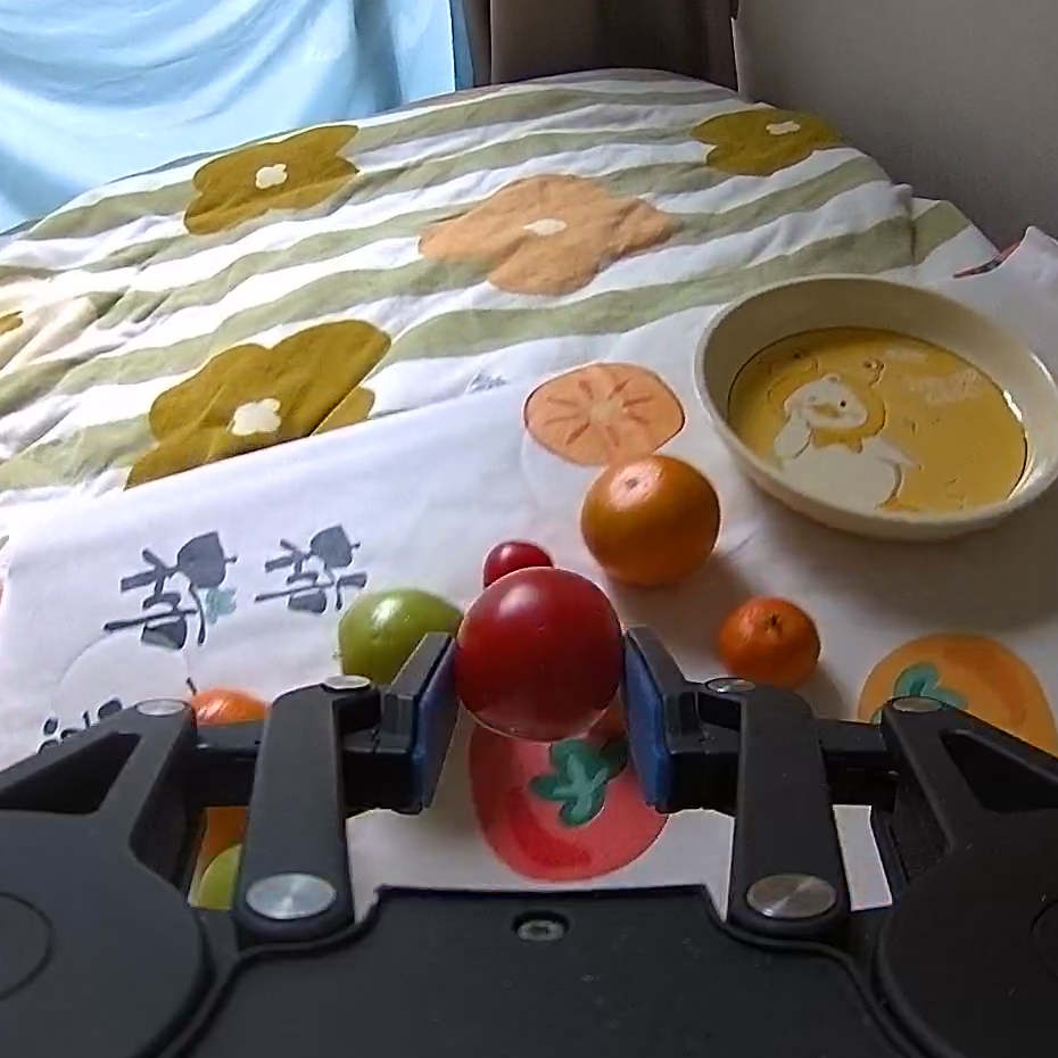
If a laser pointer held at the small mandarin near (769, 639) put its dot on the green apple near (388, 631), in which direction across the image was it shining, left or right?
Left.
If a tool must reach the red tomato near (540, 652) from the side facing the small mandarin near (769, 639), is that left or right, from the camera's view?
Right.
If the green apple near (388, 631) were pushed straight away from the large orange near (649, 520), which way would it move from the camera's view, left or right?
Left.
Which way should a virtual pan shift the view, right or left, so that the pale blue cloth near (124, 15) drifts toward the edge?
Right.
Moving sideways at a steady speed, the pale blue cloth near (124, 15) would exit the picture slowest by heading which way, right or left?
Right.
